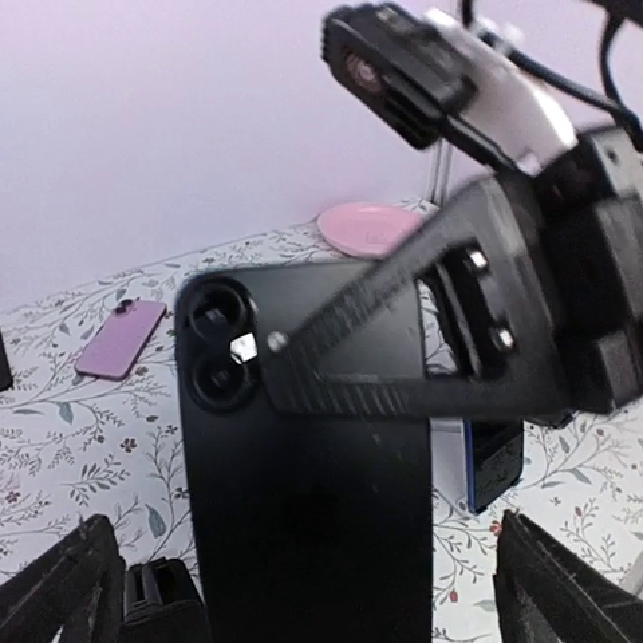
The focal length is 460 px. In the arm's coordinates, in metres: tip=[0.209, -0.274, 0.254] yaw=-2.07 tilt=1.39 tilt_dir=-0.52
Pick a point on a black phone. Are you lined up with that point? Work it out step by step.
Black phone: at (312, 508)
Where the gripper would land if it went straight down: (298, 601)
Error right in the image ~ 0.002 m
Error up in the image ~ 0.021 m
Image right, in the arm's axes = (cos(yaw), sin(yaw)) = (cos(-2.07), sin(-2.07)) = (-0.479, -0.878)
Image up, in the arm's axes = (-sin(yaw), cos(yaw)) = (0.878, -0.479)
Move = error right * image right + error up * image up = 0.002 * (-0.479, -0.878) + 0.021 * (0.878, -0.479) = (0.017, -0.012) m
Goal = tip + move = (0.209, -0.274) + (0.017, -0.012) = (0.226, -0.286) m
Distance to move = sqrt(0.017**2 + (-0.012)**2) = 0.021 m
Lined up (within 0.02 m)? 0.021 >= 0.02, so no
